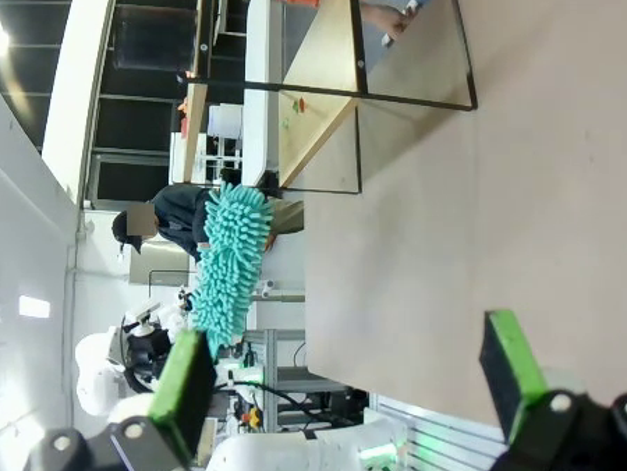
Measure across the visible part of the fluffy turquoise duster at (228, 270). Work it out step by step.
Real size ≈ 8.5 cm
Opposite edges: (202, 267), (257, 275)
Size in pixels = √((257 − 202)² + (275 − 267)²) = 56 px
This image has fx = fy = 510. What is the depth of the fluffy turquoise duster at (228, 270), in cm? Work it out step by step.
Depth = focal length × real size ÷ size in pixels = 510 × 8.5 ÷ 56 = 77.4 cm
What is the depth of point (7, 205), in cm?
372.3
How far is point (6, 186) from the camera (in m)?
3.66
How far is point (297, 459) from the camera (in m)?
0.92
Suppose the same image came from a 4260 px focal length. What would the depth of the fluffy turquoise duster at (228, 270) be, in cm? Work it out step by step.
Depth = focal length × real size ÷ size in pixels = 4260 × 8.5 ÷ 56 = 646.6 cm
